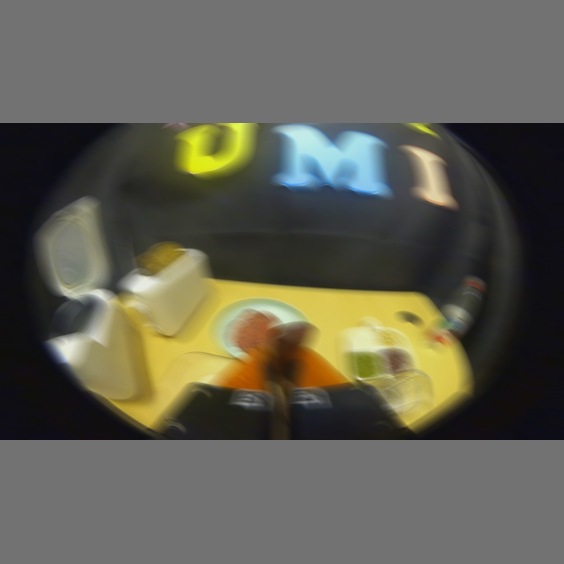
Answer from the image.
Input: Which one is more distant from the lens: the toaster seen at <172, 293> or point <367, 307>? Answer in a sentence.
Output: Between the toaster seen at <172, 293> and point <367, 307>, the one lying at greater depth is point <367, 307>.
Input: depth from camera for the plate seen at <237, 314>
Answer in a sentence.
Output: From the look of it, the plate seen at <237, 314> is 40.6 cm from the camera.
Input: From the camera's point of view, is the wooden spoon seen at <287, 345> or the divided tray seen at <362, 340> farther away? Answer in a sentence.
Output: Measured from the camera, the farther of the divided tray seen at <362, 340> and the wooden spoon seen at <287, 345> is the divided tray.
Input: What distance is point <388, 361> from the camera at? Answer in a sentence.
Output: The picture puts point <388, 361> at a depth of 25.2 cm.
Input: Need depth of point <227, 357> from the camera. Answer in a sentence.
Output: Point <227, 357> lies at roughly 29.8 cm from the camera.
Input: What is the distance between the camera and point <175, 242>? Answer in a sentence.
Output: Along the camera's viewing axis, point <175, 242> is 55.3 cm out.
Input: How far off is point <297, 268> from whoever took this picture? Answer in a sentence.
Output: The distance from the camera to point <297, 268> comes out to 55.8 cm.
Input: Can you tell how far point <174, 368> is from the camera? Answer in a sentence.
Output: Point <174, 368> has a depth from the camera of 25.1 cm.
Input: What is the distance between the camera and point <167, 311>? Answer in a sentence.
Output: The camera sees point <167, 311> at a depth of 28.6 cm.
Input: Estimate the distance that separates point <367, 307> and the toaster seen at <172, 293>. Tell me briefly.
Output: Straight-line distance, point <367, 307> to the toaster seen at <172, 293>: 50.4 cm.
